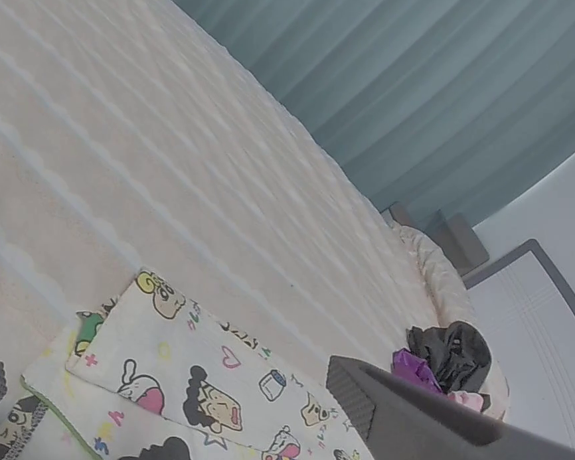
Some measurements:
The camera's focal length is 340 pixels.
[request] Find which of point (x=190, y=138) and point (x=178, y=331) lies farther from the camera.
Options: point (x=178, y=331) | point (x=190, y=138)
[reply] point (x=190, y=138)
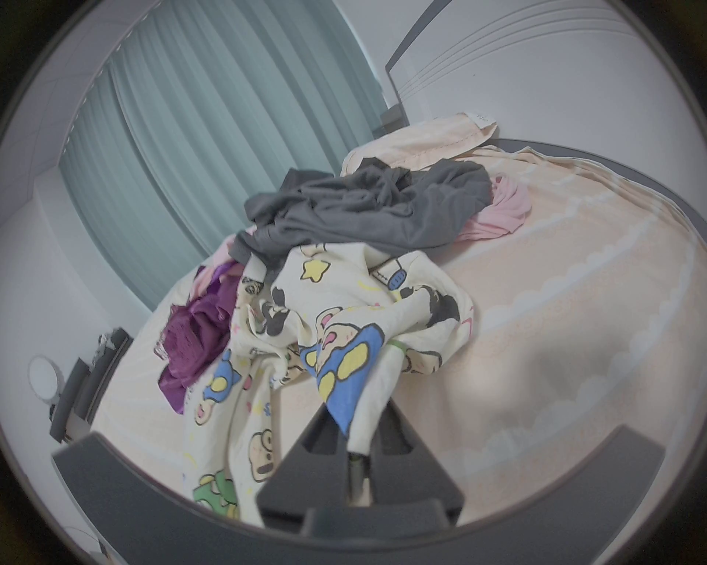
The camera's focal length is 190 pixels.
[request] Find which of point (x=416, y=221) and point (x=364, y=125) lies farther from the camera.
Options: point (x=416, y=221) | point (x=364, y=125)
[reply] point (x=364, y=125)
